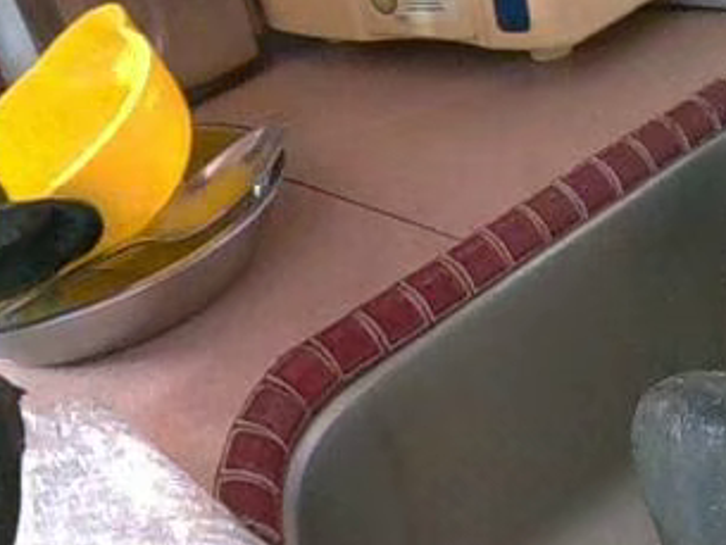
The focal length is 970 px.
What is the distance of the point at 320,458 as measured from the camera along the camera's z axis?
29.9 centimetres

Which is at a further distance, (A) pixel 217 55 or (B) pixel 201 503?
(A) pixel 217 55

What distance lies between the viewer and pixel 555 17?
41.6 centimetres

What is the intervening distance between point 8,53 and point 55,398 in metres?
0.406

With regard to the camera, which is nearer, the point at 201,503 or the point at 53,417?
the point at 201,503

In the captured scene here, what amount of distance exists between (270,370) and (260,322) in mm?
32

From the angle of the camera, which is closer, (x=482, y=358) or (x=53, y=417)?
(x=53, y=417)

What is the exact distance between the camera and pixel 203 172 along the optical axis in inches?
15.14

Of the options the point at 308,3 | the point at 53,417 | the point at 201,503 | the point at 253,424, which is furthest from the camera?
the point at 308,3

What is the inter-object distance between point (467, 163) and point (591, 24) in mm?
83

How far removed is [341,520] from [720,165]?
21.5 cm

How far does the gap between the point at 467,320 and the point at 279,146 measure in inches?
4.07

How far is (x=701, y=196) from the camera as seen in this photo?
0.398 meters

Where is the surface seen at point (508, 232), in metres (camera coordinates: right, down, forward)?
(0.052, -0.014, 0.354)

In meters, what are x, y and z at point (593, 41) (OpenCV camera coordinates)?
(0.108, -0.109, 0.476)

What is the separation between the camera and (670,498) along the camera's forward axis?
0.311ft

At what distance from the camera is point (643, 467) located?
101 millimetres

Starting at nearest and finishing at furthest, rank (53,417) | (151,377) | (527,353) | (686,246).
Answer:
(53,417) → (151,377) → (527,353) → (686,246)

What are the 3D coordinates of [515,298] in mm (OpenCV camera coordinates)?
(54, 10, 351)

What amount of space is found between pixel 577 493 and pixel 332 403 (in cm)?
14.2

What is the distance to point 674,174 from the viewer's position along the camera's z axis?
15.27 inches

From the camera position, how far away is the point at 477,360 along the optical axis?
345 mm

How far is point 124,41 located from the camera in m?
0.407
